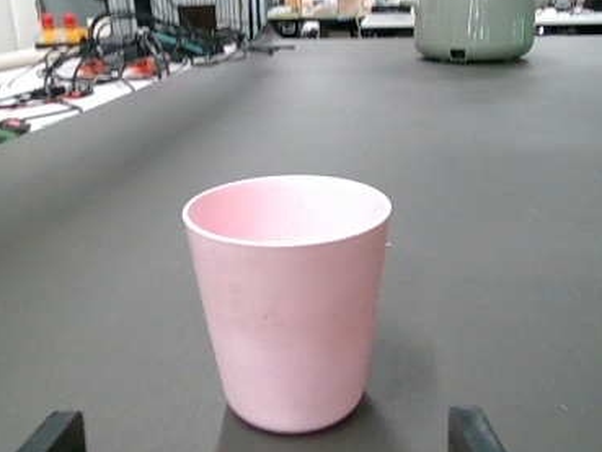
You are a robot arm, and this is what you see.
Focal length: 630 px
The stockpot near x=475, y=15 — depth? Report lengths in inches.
Maybe 47.7 inches.
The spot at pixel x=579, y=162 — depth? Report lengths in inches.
Maybe 22.4 inches.
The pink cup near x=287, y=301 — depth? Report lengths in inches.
Maybe 8.2 inches.
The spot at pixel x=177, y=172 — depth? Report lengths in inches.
Maybe 22.8 inches.
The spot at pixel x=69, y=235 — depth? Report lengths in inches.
Maybe 17.3 inches.
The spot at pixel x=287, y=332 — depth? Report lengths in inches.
Maybe 8.4 inches.
